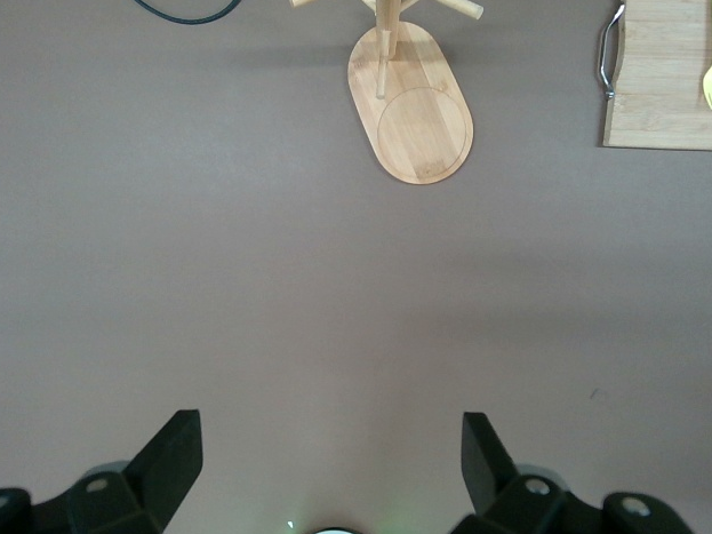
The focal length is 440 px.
3D distance between point 334,216 and the rack @ 412,116: 17.4 centimetres
depth to point 407,32: 58.2 centimetres
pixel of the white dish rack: No white dish rack visible
